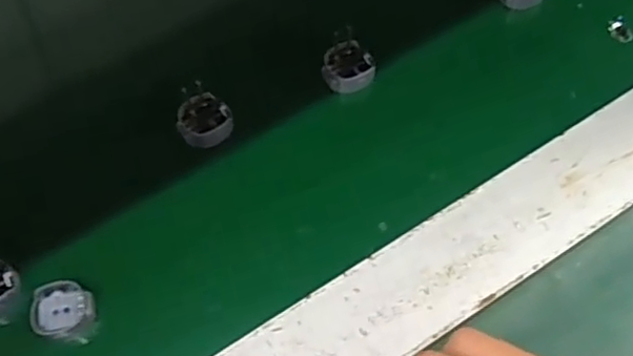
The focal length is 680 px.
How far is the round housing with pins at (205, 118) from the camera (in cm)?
36.6
